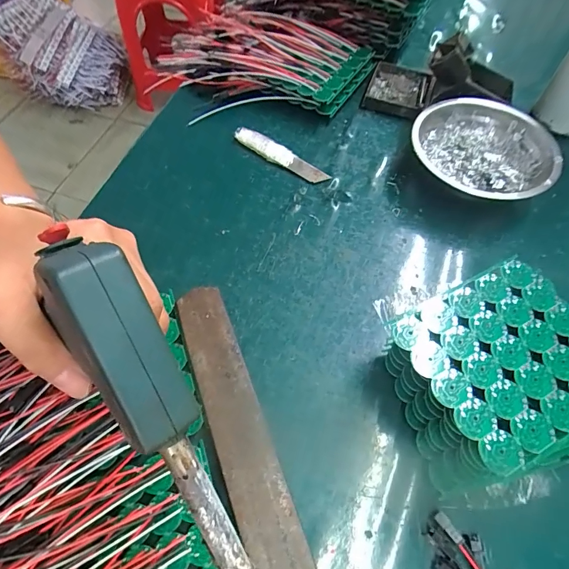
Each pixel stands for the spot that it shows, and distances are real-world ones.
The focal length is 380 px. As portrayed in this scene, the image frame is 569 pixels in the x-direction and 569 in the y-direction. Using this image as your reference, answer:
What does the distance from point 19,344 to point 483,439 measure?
23.1cm

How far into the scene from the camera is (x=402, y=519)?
23.2cm

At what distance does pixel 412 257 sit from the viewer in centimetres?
32.4

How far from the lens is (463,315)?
0.229 meters

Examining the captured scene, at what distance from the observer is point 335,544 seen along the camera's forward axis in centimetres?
22.5

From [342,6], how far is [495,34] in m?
0.226

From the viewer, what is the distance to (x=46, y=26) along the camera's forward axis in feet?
4.831

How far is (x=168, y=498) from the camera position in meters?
0.226

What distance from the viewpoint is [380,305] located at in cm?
30.3

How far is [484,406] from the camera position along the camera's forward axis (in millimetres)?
202

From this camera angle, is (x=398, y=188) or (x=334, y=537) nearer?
(x=334, y=537)

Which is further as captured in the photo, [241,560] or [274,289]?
[274,289]

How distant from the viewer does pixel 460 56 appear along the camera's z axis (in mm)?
360

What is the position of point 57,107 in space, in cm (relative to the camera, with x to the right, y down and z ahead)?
(-95.3, -74.3, 159.5)

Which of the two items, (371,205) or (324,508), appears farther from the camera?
(371,205)

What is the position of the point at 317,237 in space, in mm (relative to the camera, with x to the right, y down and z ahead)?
(29, -41, 332)

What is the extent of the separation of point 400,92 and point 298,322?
0.303 meters

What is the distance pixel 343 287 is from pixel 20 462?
24.3 centimetres

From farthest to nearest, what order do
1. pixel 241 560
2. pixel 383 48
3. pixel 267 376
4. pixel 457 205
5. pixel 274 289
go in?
pixel 383 48, pixel 457 205, pixel 274 289, pixel 267 376, pixel 241 560

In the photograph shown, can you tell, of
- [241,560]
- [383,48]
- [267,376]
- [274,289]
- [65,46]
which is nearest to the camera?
[241,560]

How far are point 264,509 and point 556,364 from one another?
18.6 cm

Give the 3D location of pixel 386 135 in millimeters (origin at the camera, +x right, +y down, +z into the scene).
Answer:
(107, -156, 398)

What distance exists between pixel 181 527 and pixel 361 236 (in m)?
0.253
